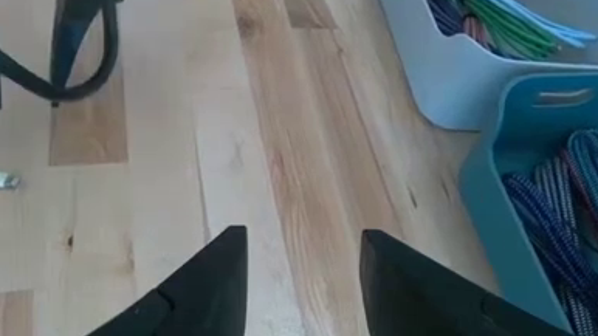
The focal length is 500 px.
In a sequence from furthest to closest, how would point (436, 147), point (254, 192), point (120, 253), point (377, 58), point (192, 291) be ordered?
point (377, 58) > point (436, 147) > point (254, 192) > point (120, 253) > point (192, 291)

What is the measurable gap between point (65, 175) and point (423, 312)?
274 mm

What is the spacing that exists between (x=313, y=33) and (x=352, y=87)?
5.9 centimetres

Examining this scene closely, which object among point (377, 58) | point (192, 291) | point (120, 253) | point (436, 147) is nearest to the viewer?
point (192, 291)

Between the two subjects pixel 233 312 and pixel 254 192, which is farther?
pixel 254 192

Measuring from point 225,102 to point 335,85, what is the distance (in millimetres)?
84

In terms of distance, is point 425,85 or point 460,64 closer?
point 460,64

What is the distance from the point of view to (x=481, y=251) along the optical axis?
0.324m

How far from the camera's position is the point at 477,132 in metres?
0.374

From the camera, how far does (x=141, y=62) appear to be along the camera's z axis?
352 mm

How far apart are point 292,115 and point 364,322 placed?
0.480 feet

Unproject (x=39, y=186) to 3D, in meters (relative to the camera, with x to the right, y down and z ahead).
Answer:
(-0.155, 0.011, 0.289)

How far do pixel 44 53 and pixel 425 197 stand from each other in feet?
0.920

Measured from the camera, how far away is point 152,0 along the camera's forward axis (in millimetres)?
385

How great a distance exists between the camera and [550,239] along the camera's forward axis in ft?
1.027

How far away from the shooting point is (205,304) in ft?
0.228

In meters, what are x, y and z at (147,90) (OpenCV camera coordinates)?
(-0.105, -0.054, 0.340)

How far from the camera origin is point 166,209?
0.975 feet

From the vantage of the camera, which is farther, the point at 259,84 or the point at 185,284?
the point at 259,84

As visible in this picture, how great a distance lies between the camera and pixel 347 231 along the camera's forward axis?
1.028 feet

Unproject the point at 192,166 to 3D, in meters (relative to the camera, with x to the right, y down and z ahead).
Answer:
(-0.068, -0.001, 0.317)

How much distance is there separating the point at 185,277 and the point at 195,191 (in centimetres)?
23.5

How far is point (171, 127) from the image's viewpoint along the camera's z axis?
328mm
